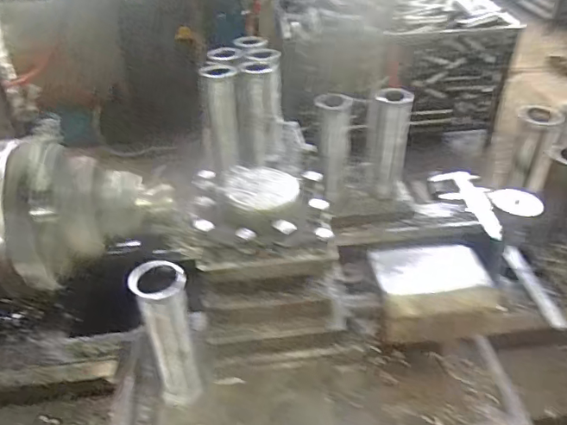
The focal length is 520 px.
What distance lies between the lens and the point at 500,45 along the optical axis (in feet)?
7.472

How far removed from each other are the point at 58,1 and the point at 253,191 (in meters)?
2.130

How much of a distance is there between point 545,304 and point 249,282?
0.445 metres

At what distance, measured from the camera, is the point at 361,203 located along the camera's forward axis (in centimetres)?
91.8

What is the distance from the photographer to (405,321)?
0.619 metres

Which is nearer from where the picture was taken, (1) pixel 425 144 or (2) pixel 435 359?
(2) pixel 435 359

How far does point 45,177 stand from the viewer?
686 millimetres

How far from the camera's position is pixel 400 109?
0.831m

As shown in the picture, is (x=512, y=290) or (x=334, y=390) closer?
(x=334, y=390)

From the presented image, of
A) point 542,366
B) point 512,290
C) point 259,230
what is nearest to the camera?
point 259,230

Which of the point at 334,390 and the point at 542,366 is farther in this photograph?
the point at 542,366

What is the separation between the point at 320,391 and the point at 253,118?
429 mm

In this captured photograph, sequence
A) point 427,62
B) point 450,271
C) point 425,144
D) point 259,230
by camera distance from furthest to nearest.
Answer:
point 425,144
point 427,62
point 450,271
point 259,230

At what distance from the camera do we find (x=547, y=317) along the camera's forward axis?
0.721 m

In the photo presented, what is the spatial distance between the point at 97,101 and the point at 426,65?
1570 mm

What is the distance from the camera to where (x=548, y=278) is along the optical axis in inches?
31.27

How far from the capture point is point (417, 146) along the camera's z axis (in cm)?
255.5

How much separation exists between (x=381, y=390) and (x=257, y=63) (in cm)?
50.7

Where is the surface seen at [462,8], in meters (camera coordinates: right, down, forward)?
(0.806, -0.922, 2.341)

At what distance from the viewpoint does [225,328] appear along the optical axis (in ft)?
2.049

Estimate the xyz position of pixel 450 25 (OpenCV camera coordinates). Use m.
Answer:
(0.710, -0.798, 2.211)

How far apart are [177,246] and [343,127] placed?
0.325m

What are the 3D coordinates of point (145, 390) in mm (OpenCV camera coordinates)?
(-175, 225, 654)
